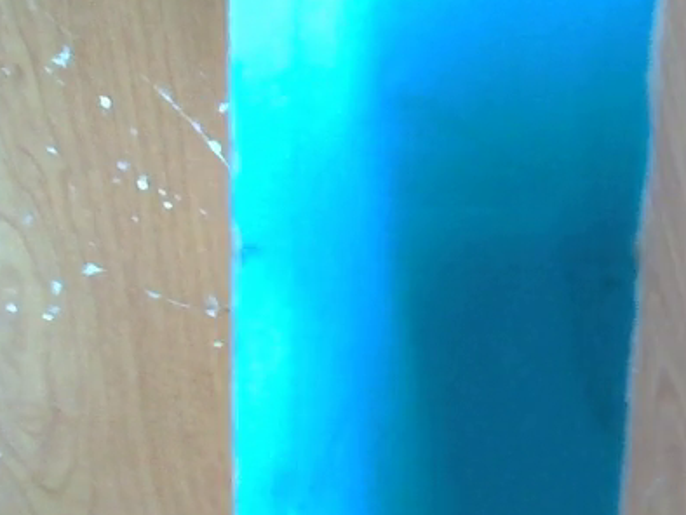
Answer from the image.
**Question:** What's the depth of the point at (220, 159) in this frame? Use inches. Round it.
**Answer:** 14

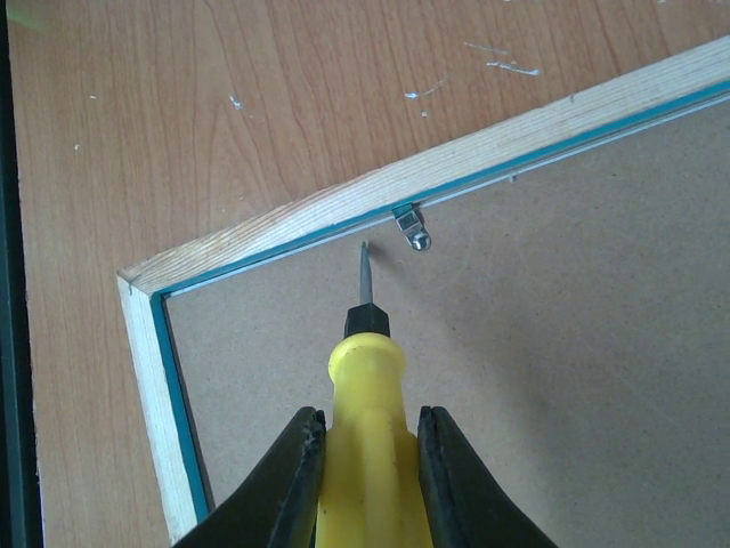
**Question:** What's the depth of the point at (648, 365) in this frame? Use inches. Round it.
**Answer:** 6

